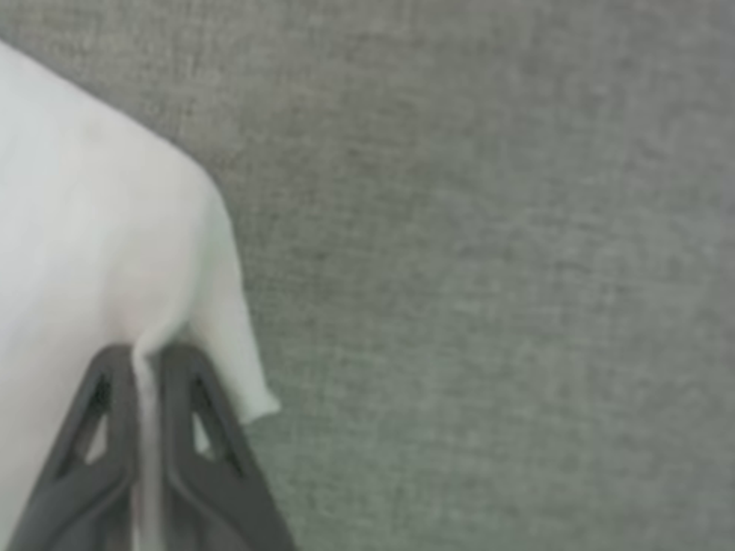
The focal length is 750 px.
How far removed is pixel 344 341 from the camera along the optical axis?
4.56 inches

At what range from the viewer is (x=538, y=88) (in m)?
0.128

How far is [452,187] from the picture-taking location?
0.123 m

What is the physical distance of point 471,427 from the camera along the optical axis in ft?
0.404

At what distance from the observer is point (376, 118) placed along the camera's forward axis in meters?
0.118

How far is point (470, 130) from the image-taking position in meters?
0.124

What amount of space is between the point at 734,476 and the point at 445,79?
8.0 centimetres

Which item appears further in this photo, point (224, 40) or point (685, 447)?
point (685, 447)

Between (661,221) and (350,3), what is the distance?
0.061m

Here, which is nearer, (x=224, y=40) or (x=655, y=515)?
(x=224, y=40)

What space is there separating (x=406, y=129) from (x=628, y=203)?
0.126 ft

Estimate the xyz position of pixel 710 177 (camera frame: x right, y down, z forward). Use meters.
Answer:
(0.053, -0.015, 0.139)

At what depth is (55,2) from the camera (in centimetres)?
10.3

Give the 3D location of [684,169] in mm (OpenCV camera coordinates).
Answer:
(49, -17, 137)

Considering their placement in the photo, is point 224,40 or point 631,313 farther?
point 631,313

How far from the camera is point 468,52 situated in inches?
4.88

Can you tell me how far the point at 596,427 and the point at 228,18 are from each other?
0.086 meters

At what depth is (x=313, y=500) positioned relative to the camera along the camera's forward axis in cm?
11.4

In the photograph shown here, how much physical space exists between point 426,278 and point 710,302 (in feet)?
0.158

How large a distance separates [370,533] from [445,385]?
0.026 meters

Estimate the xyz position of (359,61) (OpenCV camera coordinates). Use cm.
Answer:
(-0.2, -3.2, 11.7)
